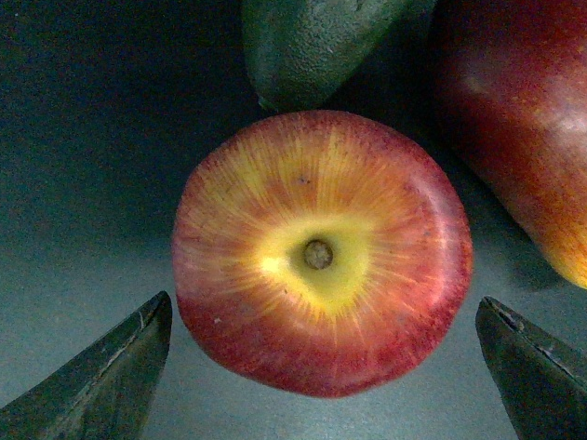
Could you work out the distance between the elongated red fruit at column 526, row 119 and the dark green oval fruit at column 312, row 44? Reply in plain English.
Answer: As the crow flies, the elongated red fruit at column 526, row 119 to the dark green oval fruit at column 312, row 44 is 0.065 m.
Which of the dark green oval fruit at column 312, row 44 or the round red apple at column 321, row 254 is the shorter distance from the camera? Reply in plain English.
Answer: The nearer to the camera, of the dark green oval fruit at column 312, row 44 and the round red apple at column 321, row 254, is the round red apple.
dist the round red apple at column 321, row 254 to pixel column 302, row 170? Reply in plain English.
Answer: A straight line from the round red apple at column 321, row 254 to pixel column 302, row 170 would be 0.019 m long.
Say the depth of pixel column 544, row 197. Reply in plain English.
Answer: The camera sees pixel column 544, row 197 at a depth of 0.113 m.
